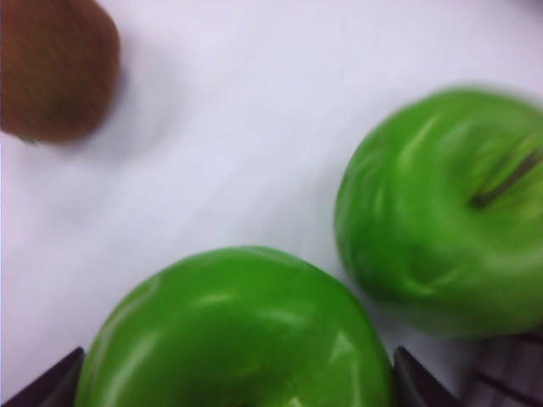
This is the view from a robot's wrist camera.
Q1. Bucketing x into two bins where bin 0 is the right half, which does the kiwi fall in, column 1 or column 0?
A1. column 1

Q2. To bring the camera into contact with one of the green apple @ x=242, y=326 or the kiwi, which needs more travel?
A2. the kiwi

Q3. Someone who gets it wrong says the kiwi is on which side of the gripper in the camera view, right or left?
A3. right

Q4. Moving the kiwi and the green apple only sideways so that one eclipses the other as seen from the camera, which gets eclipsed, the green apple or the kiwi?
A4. the kiwi

